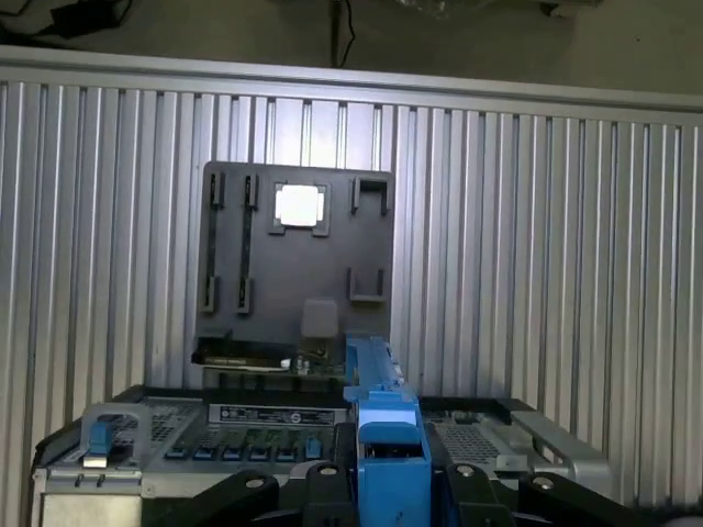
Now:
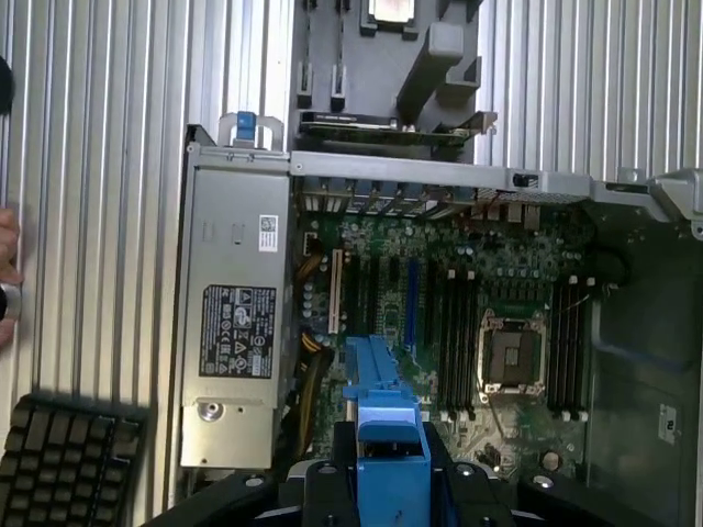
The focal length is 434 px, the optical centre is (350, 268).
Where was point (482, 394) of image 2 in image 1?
out of view
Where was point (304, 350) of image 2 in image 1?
out of view
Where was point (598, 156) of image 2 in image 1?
[521, 348]
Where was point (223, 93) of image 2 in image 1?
[129, 298]
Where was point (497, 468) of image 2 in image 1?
out of view
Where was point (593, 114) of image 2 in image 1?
[517, 305]
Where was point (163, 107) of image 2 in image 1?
[68, 313]
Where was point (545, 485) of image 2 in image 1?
on the gripper
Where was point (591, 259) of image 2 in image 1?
hidden
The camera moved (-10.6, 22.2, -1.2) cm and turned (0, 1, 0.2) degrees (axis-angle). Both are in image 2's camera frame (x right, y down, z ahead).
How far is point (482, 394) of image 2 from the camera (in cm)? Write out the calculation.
Same point in image 1: out of view, so can't triangulate
Depth ≈ 46.8 cm
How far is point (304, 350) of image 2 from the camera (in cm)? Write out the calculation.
Same point in image 1: out of view, so can't triangulate
Depth ≈ 42.3 cm
